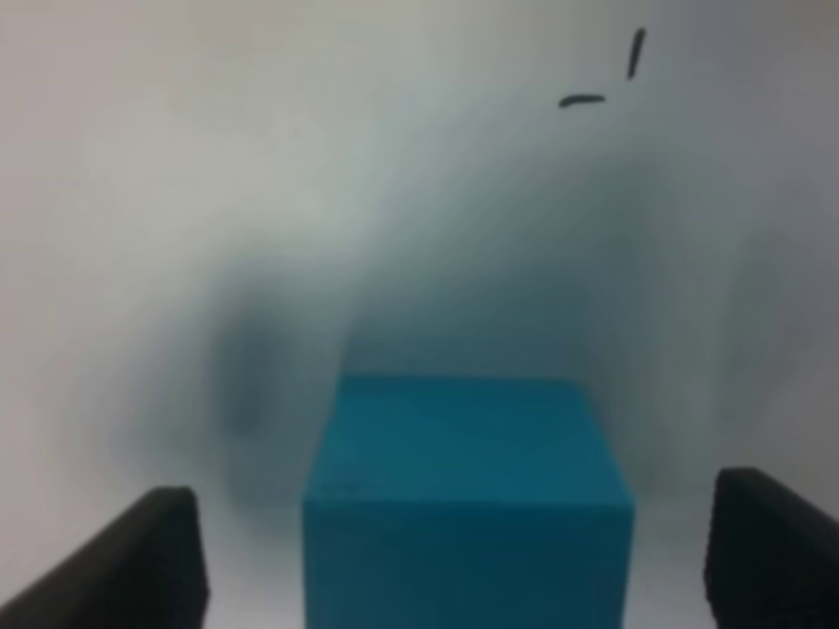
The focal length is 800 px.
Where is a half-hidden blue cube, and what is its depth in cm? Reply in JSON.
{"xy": [466, 444], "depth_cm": 11.2}
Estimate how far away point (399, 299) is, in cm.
13.2
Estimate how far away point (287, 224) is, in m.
0.129
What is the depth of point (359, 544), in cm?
9.7
